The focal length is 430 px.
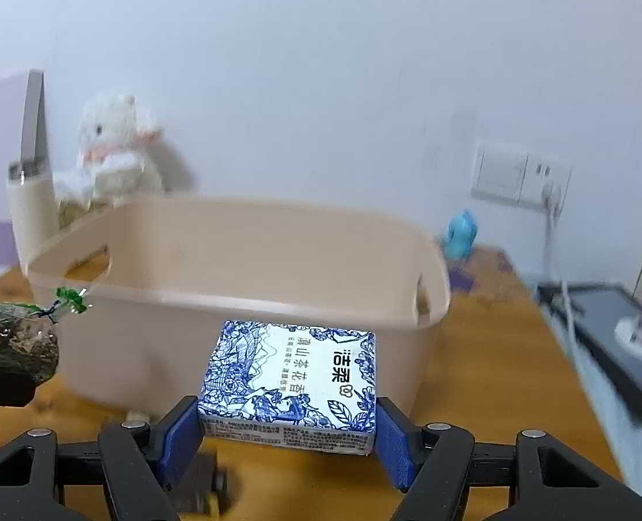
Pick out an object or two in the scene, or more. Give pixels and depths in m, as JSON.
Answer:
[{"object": "blue-and-white tissue pack", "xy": [291, 382], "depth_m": 0.133}, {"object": "wooden table", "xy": [493, 353], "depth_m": 0.422}, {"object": "dark brown block", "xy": [204, 486], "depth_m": 0.217}, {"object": "bag", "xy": [7, 344], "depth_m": 0.171}]

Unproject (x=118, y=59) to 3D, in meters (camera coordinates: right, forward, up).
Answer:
(-0.345, 0.642, 0.365)

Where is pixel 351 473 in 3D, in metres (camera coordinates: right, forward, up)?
(0.023, 0.271, -0.146)

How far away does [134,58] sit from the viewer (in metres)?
0.639

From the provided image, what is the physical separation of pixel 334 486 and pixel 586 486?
22.7 centimetres

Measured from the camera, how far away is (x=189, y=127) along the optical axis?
2.255 feet

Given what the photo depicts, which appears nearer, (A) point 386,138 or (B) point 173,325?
(B) point 173,325

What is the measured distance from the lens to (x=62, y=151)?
71.6 centimetres

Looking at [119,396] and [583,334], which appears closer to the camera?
[119,396]

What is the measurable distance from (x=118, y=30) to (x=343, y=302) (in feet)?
2.006

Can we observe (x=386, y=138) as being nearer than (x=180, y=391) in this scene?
No

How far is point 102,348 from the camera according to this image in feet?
0.847

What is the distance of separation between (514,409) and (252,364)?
29.9 cm

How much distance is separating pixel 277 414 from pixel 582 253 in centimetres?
76.7

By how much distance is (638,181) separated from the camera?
0.630 meters

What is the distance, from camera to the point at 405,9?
57.9 cm

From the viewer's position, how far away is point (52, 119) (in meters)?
0.690

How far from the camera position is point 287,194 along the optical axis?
722mm
